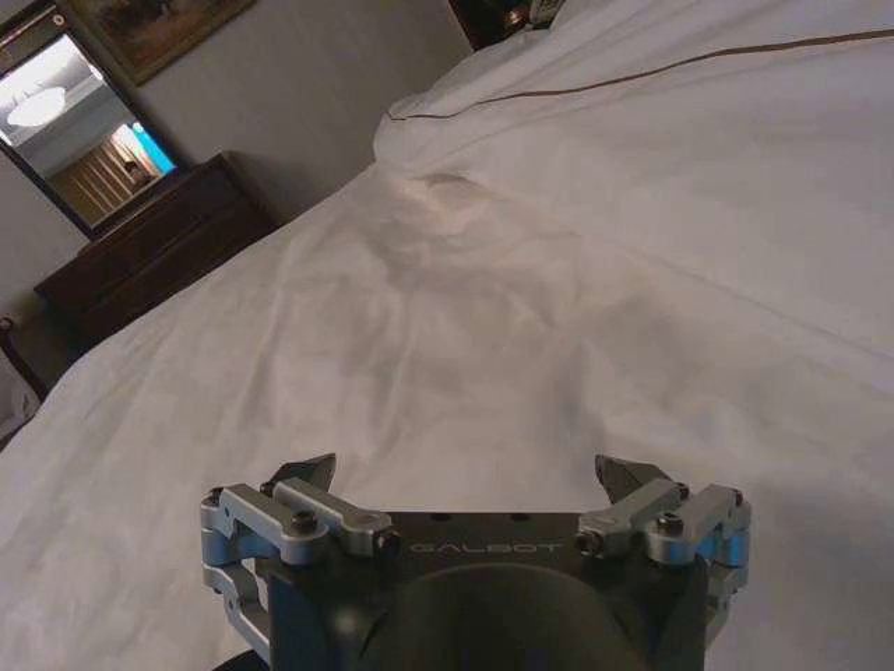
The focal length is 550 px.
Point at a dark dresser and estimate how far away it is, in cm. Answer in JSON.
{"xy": [203, 215], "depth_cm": 276.4}
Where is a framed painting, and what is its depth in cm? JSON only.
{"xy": [147, 34], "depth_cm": 283.5}
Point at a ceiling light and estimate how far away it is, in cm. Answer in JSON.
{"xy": [45, 105], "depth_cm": 281.0}
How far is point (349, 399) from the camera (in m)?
0.462
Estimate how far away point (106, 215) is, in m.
3.052
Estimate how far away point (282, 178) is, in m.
3.261
